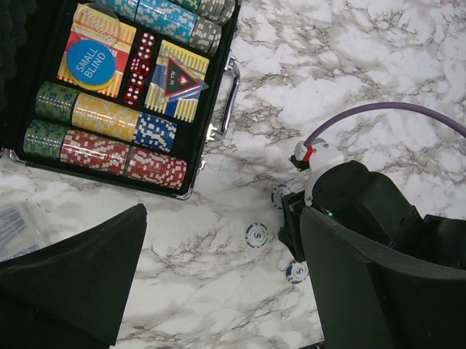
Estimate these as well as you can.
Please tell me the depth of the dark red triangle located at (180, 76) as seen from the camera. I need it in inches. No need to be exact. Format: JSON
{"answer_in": 14}
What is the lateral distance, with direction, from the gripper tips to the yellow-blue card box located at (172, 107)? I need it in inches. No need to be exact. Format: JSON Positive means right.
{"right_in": -3}
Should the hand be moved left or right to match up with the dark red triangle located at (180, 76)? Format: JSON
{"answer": "left"}
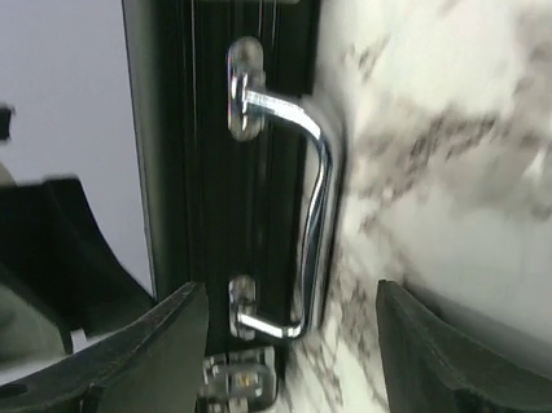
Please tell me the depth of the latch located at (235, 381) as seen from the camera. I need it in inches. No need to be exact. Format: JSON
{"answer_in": 11}
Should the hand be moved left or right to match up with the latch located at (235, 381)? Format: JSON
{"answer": "left"}
